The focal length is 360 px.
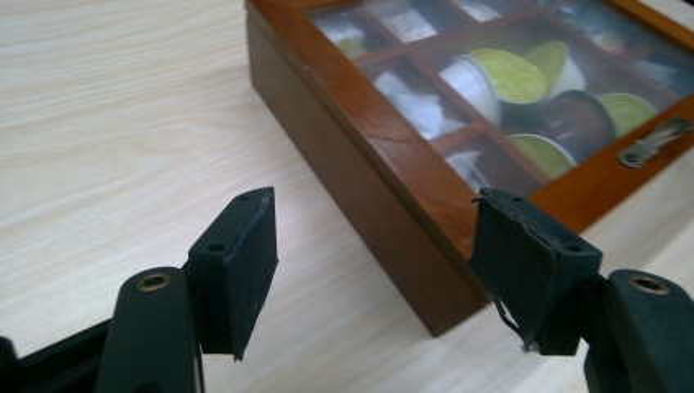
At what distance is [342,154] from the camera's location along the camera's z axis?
0.546 ft

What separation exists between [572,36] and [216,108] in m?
0.239

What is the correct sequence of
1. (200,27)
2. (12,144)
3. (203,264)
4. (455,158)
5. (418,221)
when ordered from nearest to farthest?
1. (203,264)
2. (418,221)
3. (455,158)
4. (12,144)
5. (200,27)

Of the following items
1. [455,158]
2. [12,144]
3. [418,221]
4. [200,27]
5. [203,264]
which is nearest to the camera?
[203,264]

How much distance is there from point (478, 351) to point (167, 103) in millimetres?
222

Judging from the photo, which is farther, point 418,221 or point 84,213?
point 84,213

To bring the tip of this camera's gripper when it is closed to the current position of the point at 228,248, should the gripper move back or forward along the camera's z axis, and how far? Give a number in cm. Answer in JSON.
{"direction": "back", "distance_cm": 4.6}

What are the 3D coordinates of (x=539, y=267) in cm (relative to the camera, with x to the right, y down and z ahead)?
(3.9, 1.4, 7.2)

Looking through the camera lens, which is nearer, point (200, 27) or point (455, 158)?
point (455, 158)

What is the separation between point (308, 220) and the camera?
0.188 m

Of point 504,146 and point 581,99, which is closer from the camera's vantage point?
point 504,146

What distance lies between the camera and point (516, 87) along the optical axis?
0.198m

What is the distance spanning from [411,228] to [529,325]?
0.069 metres

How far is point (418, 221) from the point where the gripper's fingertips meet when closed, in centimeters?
2.9

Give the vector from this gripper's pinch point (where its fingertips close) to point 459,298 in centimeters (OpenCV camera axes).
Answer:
(3.2, 3.1, 1.9)

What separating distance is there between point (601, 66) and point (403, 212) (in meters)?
0.180

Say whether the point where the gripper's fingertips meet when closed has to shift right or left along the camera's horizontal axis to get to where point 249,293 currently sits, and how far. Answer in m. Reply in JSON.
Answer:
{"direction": "left", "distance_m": 0.030}

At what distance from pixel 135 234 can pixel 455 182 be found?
0.150 m

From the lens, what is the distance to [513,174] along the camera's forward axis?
158mm

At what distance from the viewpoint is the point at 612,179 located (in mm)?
150

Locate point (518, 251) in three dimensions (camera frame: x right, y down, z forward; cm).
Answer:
(3.8, 1.2, 7.9)

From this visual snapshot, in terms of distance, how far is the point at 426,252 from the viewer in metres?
0.139

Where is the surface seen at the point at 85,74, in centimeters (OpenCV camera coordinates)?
(-16.6, -7.8, 22.4)

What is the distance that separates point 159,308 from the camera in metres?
0.057

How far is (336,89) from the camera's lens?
0.519 ft

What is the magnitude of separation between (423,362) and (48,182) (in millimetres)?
203

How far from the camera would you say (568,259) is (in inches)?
2.60
